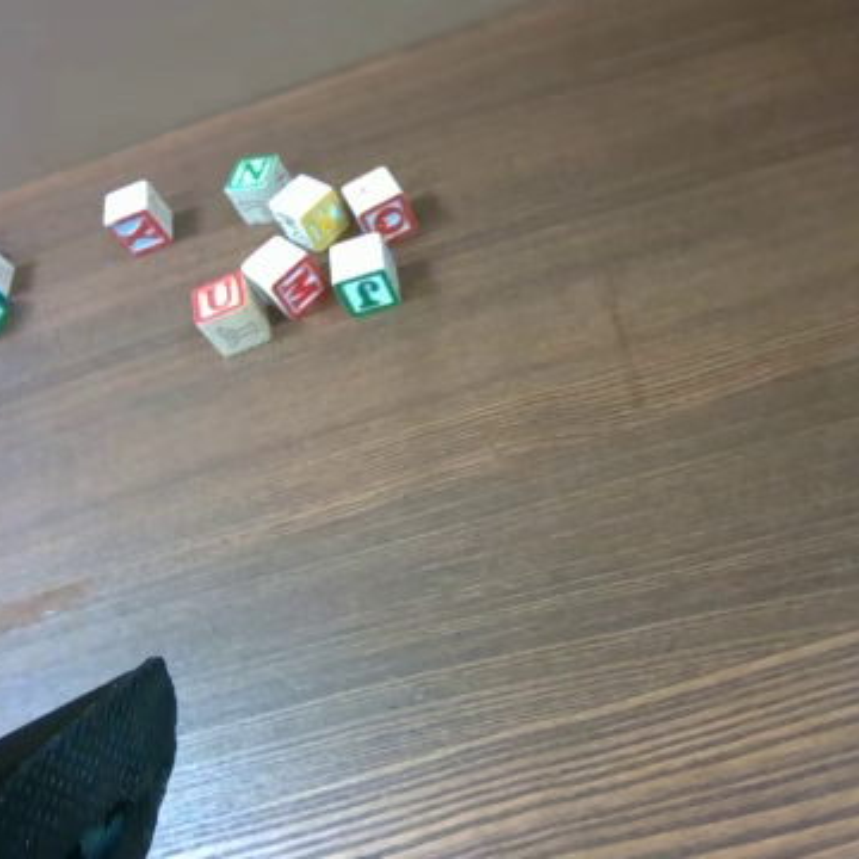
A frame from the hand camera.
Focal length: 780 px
Input: Looking down the gripper's axis, how far ahead of the tips is the teal-printed wooden letter cube near x=368, y=287?
Output: 0.345 meters.
Input: Could you tell me how far to the left or right the teal-printed wooden letter cube near x=368, y=287 is from the fingers?
Output: Left: 0.101 meters.
